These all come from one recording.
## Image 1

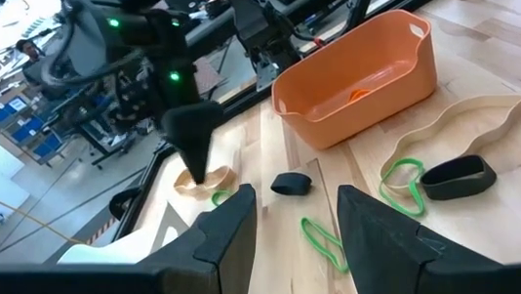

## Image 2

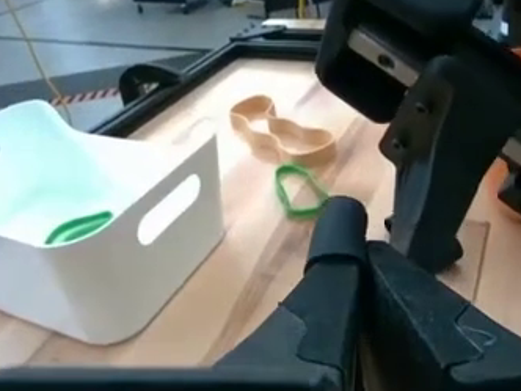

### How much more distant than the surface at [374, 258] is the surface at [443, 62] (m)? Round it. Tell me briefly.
That's about 0.04 m.

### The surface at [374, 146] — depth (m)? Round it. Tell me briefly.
Roughly 0.44 m.

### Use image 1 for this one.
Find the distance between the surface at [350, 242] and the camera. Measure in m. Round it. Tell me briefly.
Estimated at 0.09 m.

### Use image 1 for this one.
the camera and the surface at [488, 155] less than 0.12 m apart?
No.

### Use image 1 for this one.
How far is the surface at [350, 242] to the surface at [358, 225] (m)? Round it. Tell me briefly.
Straight line: 0.01 m.

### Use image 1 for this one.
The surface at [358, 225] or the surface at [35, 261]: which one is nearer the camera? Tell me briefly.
The surface at [358, 225], it seems.

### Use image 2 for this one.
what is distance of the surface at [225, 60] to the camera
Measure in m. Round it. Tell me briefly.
Maybe 0.66 m.

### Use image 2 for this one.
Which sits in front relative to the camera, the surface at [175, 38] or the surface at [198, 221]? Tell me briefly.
The surface at [198, 221], by the look of it.

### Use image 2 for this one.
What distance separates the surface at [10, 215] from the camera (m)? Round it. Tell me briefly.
I'd say 0.42 m.

